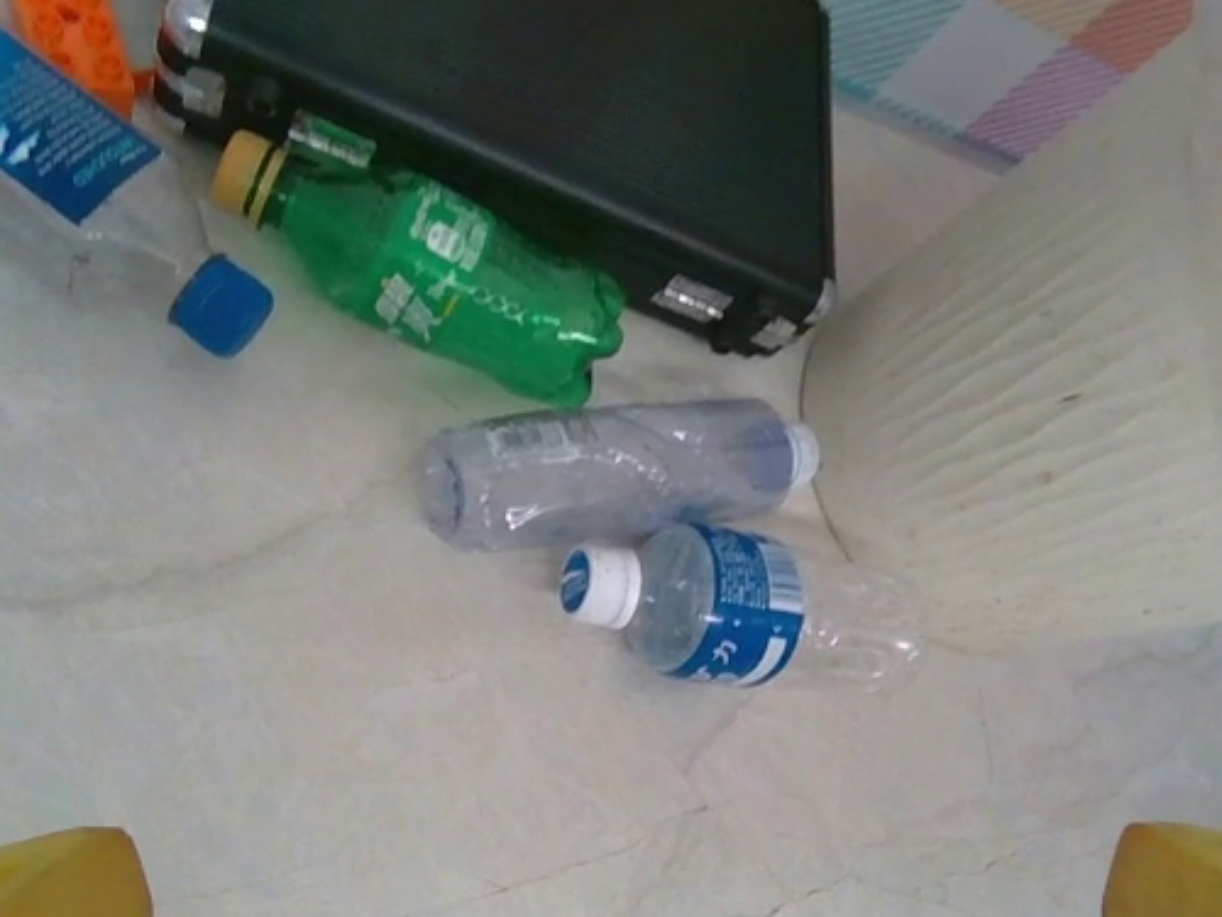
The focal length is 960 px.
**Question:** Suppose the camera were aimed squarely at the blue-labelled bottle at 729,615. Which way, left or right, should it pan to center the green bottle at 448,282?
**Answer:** Left.

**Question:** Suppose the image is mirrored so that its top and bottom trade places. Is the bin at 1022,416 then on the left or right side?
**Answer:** Right.

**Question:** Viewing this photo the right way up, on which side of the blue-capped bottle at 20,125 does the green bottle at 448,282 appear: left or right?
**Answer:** Right.

